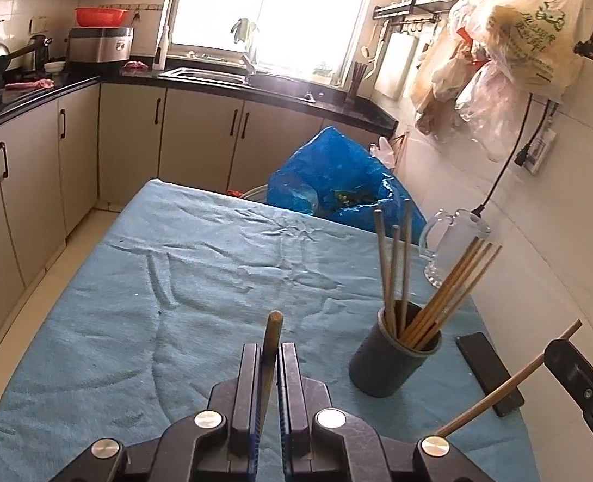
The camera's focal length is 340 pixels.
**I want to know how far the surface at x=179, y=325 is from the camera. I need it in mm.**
about 382 mm

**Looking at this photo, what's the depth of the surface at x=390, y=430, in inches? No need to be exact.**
about 13 in

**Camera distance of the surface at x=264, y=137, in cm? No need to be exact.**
about 153 cm

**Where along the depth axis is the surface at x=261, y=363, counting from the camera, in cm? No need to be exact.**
about 12 cm

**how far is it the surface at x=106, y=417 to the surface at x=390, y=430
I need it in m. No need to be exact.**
about 0.32 m

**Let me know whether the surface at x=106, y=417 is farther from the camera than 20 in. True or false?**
false

